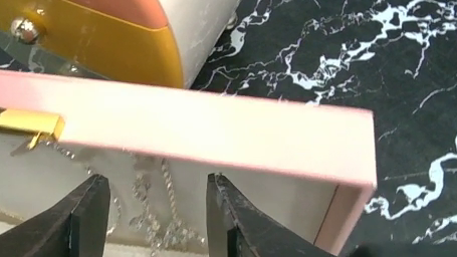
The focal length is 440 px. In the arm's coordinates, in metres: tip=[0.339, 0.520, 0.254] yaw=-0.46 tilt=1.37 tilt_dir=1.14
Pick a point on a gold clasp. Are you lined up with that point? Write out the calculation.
Gold clasp: pixel (39, 125)
Spot straight below the gripper: (184, 246)
Offset right in the picture ≈ -0.035 m
Offset up in the picture ≈ 0.014 m
Picture right, in the arm's axes = (cos(yaw), sin(yaw)) = (cos(-0.46), sin(-0.46)) = (0.896, -0.444)
Picture up, in the arm's axes = (-sin(yaw), cos(yaw)) = (0.444, 0.896)
Move = offset right * picture right + offset up * picture up = -0.035 * (0.896, -0.444) + 0.014 * (0.444, 0.896) = (-0.025, 0.028) m
New position = tip + move = (0.339, 0.520) + (-0.025, 0.028) = (0.314, 0.548) m
Length of the move = sqrt((-0.025)^2 + 0.028^2) = 0.038 m
Lined up (within 0.02 m)? 0.038 >= 0.02, so no
